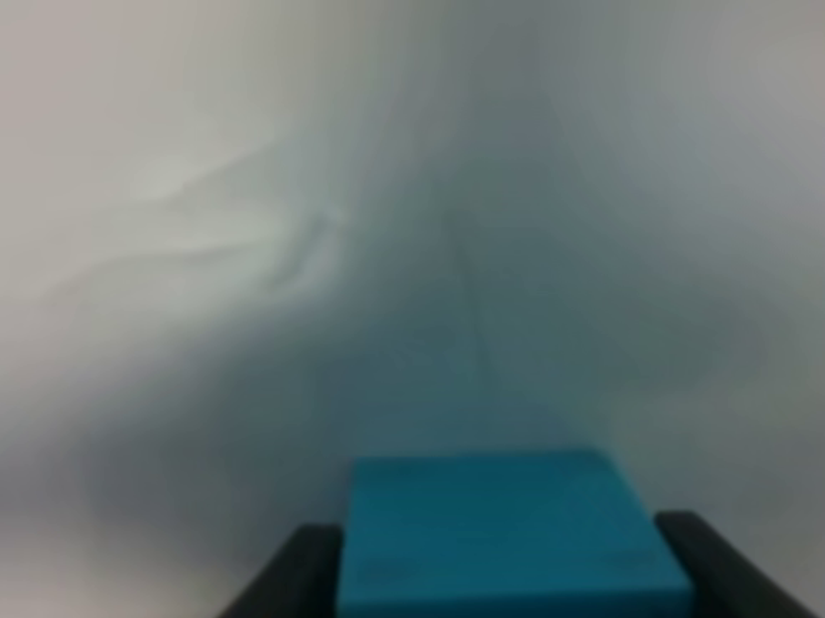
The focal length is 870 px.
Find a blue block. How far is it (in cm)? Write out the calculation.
Pixel: (500, 570)
Opposite edges: (343, 568), (680, 568)
Size in the image = 680 - 343 = 337 px
Real size ≈ 3.9 cm
Distance = focal length · real size / size in the image = 870 · 3.9 / 337 = 10.1 cm
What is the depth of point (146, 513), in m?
0.130
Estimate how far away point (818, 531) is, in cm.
14.2
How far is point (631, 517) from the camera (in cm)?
11.3
